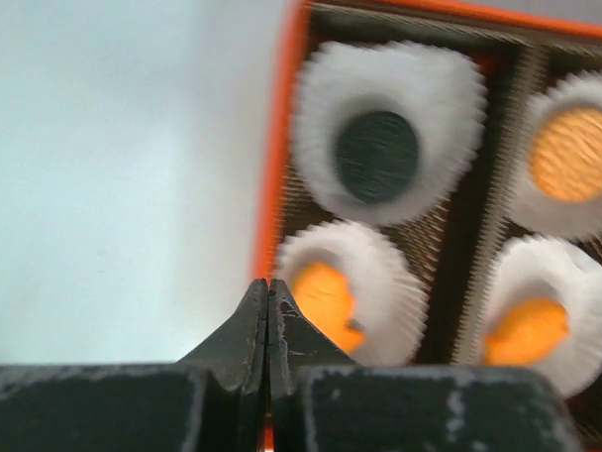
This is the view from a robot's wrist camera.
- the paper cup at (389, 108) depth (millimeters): 212
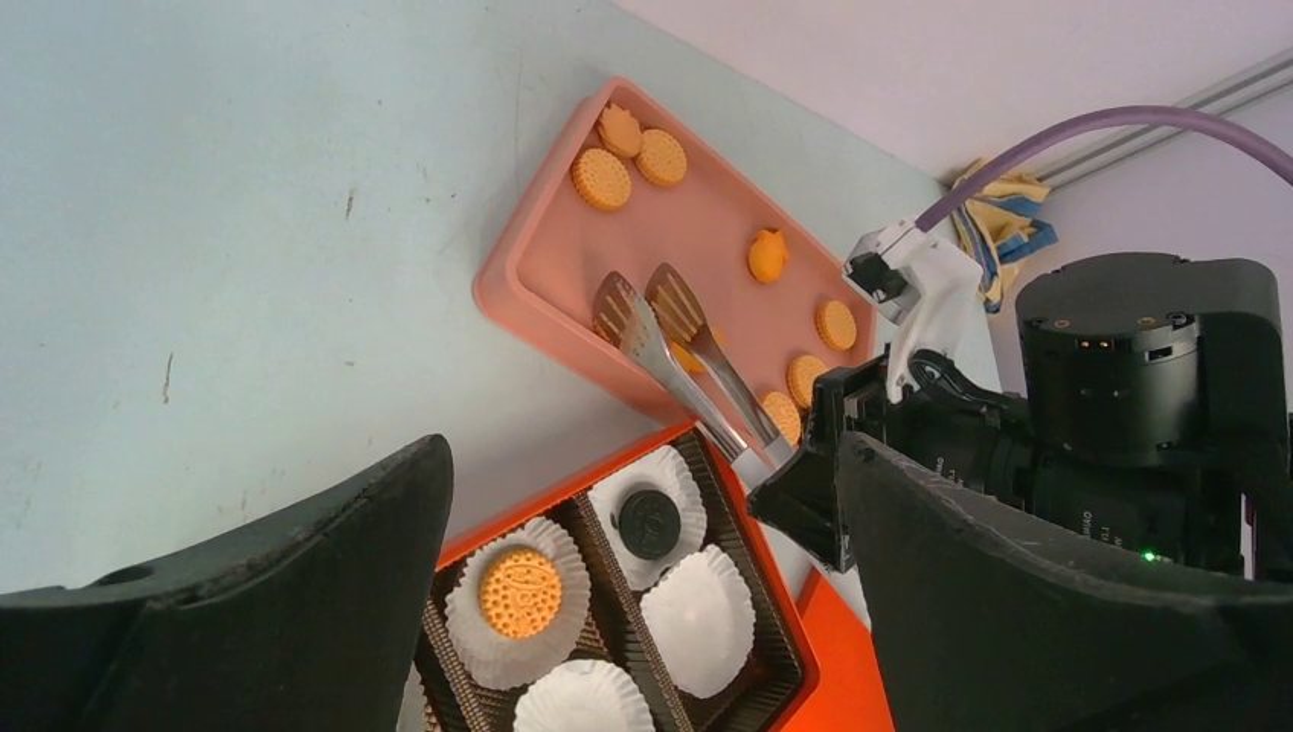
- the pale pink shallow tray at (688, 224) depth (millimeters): 541
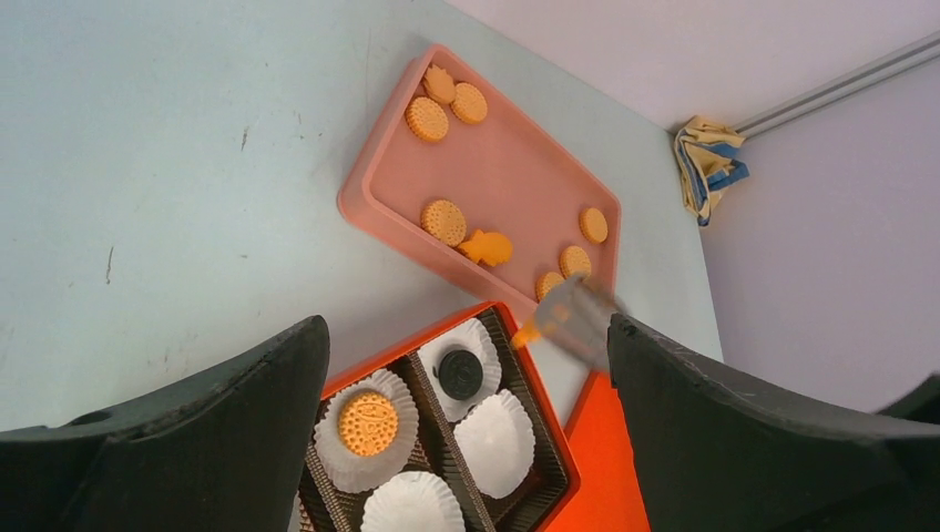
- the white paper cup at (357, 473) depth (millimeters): 366
